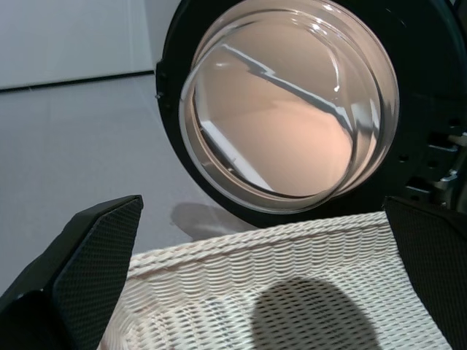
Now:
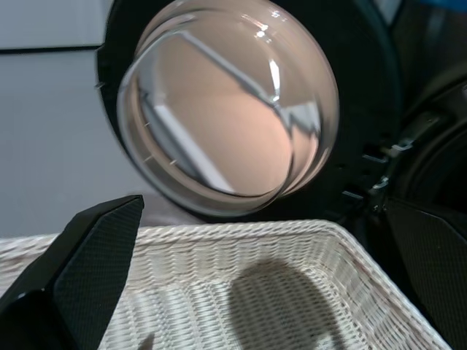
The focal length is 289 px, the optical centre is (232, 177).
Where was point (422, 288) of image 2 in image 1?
on the gripper
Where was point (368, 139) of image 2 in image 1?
[434, 127]
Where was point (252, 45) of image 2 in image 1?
[309, 41]
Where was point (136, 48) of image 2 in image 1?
[193, 57]
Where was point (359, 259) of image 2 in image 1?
hidden
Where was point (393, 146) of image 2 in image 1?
[464, 134]
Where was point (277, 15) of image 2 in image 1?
[329, 9]
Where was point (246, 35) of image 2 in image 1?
[303, 30]
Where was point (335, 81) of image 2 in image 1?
[394, 68]
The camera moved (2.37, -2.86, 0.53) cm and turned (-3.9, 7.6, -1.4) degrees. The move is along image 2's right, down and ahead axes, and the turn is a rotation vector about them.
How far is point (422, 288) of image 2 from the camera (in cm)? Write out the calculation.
Match in image 1: it moves with the camera, so can't triangulate
Depth by eye ~ 8.8 cm
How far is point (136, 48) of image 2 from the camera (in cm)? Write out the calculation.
Match in image 1: (193, 57)
Lens distortion: small
With the camera's turn undone = (193, 57) rotated by (3.9, -7.6, 1.4) degrees = (154, 28)
Disparity in y = 28 - 48 = -20 px
Pixels from centre = 28 - 177 = -149 px
Depth = (focal length * move down - pixels from centre * move ahead) / disparity = (289 * (-2.86) - (-149) * 0.53) / (-20) = (-826.54 - (-78.97)) / (-20) = -747.57 / (-20) = 37.4 cm
